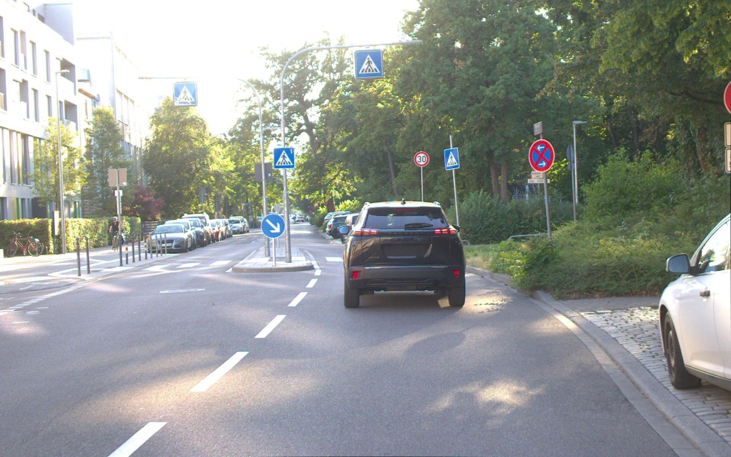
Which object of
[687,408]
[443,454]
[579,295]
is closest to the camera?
[443,454]

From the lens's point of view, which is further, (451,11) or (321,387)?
(451,11)

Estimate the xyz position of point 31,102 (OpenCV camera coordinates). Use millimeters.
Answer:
(-18897, -6857, 74225)

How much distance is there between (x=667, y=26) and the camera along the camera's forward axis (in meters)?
15.7

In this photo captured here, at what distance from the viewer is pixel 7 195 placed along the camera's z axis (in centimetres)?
6784

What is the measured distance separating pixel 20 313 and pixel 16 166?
5212 cm

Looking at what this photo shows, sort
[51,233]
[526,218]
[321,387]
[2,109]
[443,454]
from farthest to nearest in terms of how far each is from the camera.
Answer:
[2,109]
[51,233]
[526,218]
[321,387]
[443,454]

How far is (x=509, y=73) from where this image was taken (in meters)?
50.7

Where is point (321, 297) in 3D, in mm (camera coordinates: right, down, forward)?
(-667, 1164, 20852)

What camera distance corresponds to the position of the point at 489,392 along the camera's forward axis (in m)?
10.6

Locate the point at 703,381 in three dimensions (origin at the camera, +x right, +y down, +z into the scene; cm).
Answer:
(261, 120, 1001)

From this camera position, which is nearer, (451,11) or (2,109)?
(451,11)

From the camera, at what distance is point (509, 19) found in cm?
5039

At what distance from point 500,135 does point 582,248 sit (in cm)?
2907

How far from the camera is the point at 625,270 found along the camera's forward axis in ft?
65.8

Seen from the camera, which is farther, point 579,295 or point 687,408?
point 579,295

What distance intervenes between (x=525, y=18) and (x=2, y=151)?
99.5ft

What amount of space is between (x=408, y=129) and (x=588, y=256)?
47332 mm

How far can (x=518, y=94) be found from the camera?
51968 mm

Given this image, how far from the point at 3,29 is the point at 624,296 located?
57899mm

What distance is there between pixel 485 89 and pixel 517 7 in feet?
11.5

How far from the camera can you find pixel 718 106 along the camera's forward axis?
25643mm

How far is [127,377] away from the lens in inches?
457
